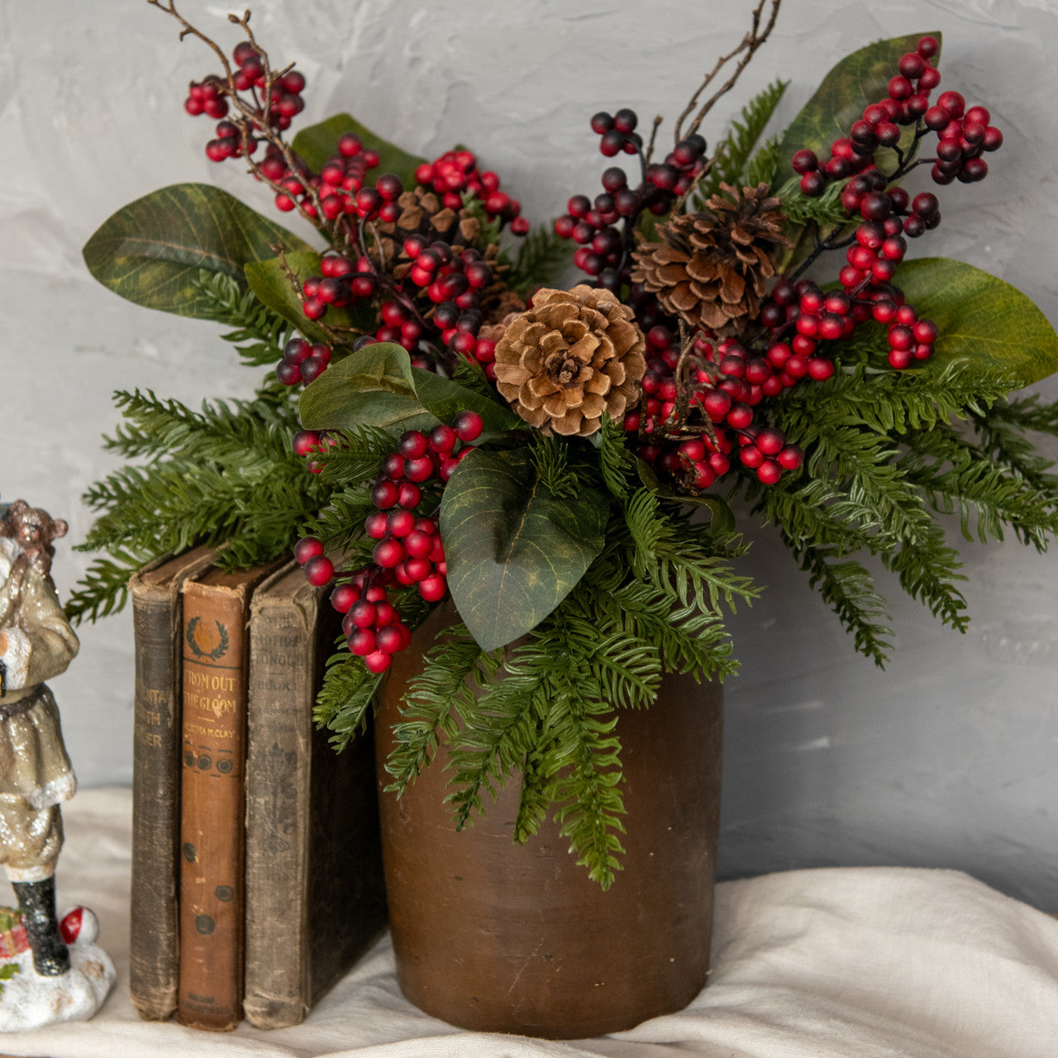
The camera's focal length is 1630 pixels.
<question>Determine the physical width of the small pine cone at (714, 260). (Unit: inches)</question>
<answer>Approximately 2.4 in</answer>
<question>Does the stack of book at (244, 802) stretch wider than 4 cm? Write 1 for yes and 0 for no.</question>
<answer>1</answer>
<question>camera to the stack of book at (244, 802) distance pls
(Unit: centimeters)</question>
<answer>Approximately 67.6 cm</answer>
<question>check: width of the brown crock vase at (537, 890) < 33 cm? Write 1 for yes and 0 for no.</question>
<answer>1</answer>
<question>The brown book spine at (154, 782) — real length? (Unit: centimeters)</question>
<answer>Approximately 19.2 cm</answer>
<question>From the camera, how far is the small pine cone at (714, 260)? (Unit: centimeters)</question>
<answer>Approximately 63.6 cm</answer>
